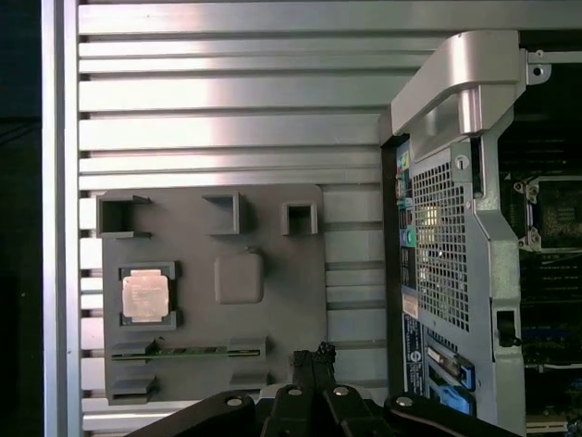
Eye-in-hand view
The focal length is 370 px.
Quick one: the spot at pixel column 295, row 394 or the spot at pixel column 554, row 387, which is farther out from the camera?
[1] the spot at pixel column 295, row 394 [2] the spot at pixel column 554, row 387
2
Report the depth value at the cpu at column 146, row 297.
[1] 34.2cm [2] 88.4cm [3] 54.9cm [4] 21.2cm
1
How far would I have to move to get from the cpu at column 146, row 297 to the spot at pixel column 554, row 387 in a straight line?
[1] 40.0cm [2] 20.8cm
1
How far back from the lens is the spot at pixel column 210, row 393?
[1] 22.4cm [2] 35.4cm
2
